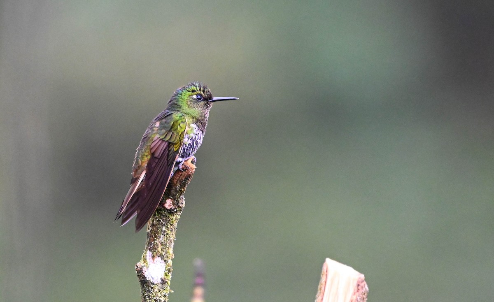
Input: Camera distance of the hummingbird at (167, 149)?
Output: 46.9 centimetres
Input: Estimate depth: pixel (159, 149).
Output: 46.8 centimetres
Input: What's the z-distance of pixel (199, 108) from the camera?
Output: 51.9 centimetres
